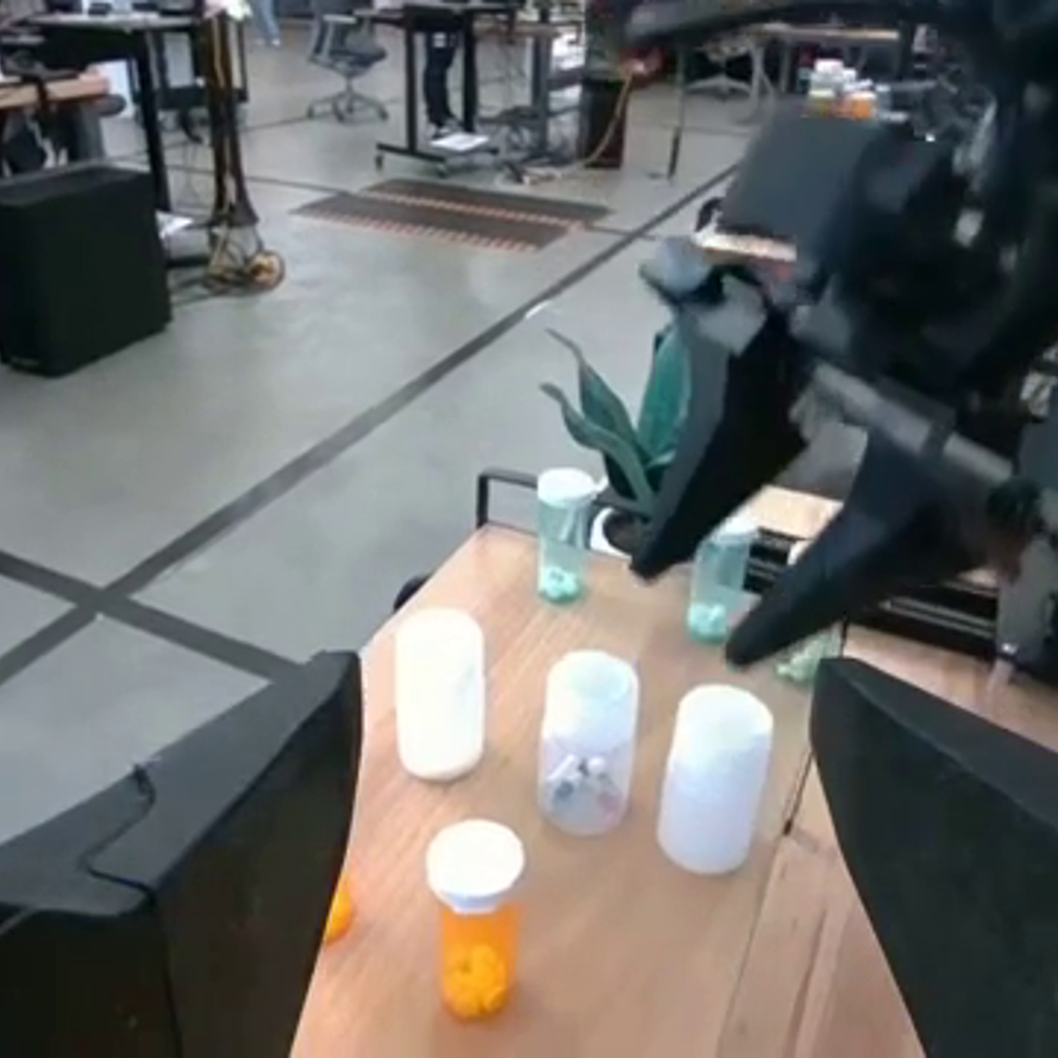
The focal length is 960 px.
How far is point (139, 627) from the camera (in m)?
2.075
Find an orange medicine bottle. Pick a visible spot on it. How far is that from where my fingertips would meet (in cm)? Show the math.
Where the fingertips would meet: at (608, 703), depth ≈ 11.0 cm
Orange medicine bottle: at (477, 856), depth ≈ 26.2 cm
Forward = object depth − fingertip depth = 26.2 − 11.0 = 15.2 cm
Right of the fingertips ≈ -2.2 cm
Down from the fingertips ≈ 6.9 cm
Straight-line distance = √(forward² + right² + down²) = √(15.2² + (-2.2)² + 6.9²) = 16.8 cm
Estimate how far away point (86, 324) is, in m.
3.255
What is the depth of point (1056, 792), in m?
0.073
